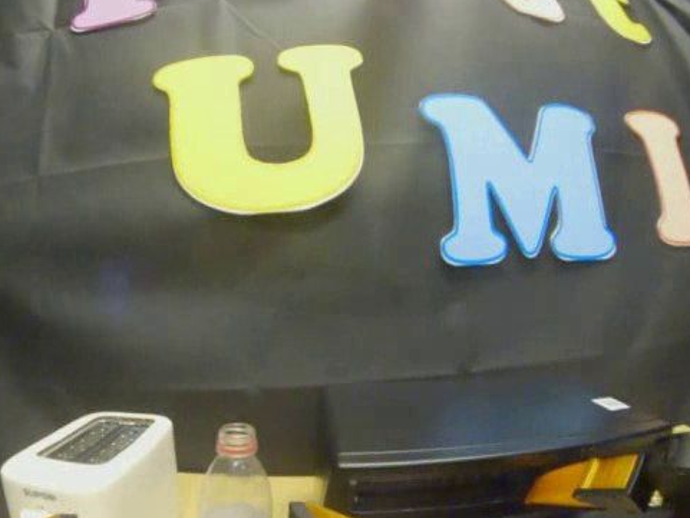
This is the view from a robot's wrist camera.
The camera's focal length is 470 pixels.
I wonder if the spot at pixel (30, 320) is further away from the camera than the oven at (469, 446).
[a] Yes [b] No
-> [a]
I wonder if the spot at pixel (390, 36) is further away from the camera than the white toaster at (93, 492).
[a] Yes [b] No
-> [a]
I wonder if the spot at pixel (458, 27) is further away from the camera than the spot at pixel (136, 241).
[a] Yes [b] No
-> [a]
